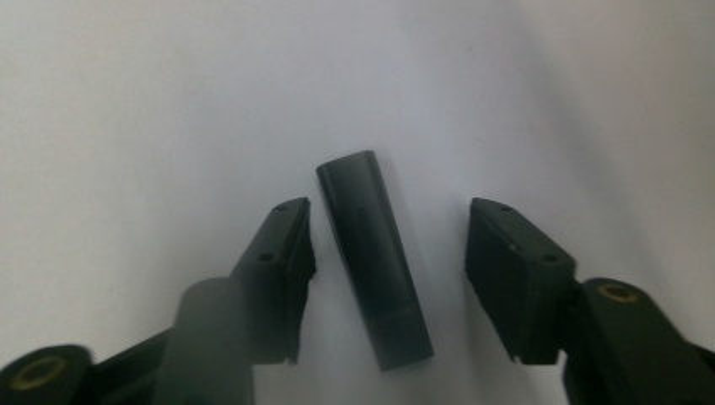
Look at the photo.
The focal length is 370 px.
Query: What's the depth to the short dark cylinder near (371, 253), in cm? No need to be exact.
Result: 10 cm
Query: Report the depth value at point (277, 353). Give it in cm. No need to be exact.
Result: 7 cm
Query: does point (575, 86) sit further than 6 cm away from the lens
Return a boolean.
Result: True
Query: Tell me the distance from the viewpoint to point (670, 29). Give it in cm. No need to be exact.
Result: 12 cm
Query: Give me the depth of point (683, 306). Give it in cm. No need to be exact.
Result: 10 cm
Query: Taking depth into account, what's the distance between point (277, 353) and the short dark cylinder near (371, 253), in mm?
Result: 43 mm
